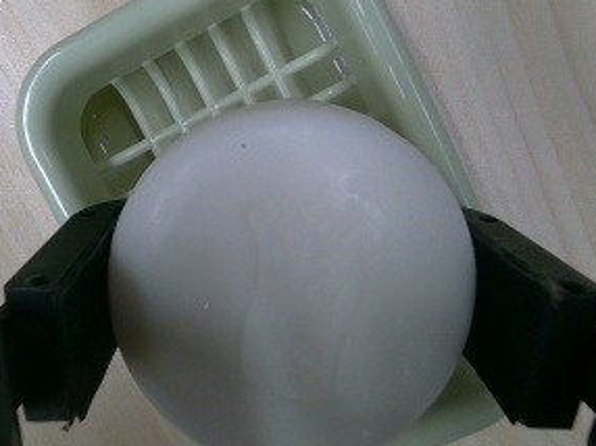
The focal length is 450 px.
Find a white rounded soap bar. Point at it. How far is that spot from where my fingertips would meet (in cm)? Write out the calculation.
Where the fingertips would meet: pixel (270, 222), depth ≈ 11.2 cm
White rounded soap bar: pixel (292, 259), depth ≈ 6.6 cm
Forward = object depth − fingertip depth = 6.6 − 11.2 = -4.6 cm
Right of the fingertips ≈ 0.0 cm
Down from the fingertips ≈ 0.3 cm
Distance = √(forward² + right² + down²) = √((-4.6)² + 0.0² + 0.3²) = 4.6 cm
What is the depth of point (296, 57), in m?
0.114
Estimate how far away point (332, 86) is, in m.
0.111
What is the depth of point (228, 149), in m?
0.069
